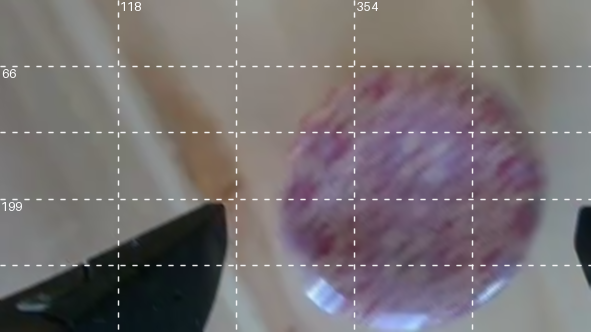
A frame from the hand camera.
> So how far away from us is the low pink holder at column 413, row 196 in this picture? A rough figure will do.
11 cm
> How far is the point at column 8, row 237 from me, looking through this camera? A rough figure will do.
15 cm
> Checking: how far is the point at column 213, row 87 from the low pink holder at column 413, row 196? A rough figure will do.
7 cm
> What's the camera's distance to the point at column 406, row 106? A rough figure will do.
10 cm
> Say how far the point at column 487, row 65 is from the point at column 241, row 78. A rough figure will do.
7 cm
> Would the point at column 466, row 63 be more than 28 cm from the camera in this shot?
No
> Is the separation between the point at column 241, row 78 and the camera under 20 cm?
Yes
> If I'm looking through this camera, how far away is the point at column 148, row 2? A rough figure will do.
14 cm
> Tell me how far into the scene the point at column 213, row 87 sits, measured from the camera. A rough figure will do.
14 cm
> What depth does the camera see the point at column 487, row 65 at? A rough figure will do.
14 cm
